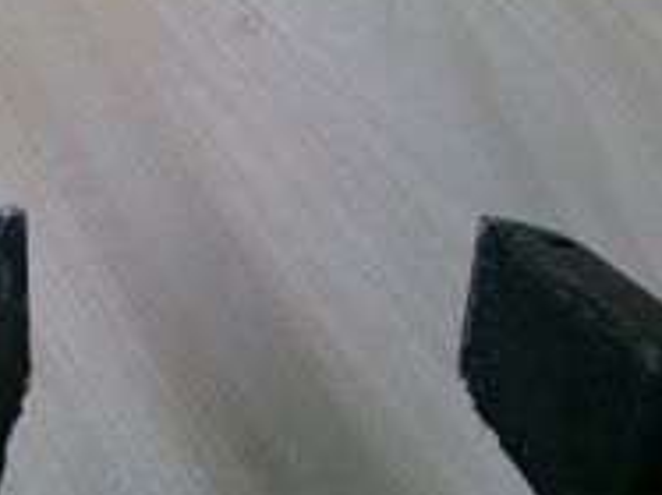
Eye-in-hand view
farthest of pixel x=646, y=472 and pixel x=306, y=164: Pixel x=306, y=164
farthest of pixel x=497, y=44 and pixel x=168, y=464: Pixel x=497, y=44
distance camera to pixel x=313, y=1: 18.5 centimeters
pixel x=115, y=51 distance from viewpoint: 17.7 centimeters
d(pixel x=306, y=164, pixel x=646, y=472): 11.0 centimeters
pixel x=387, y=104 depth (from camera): 18.1 centimeters
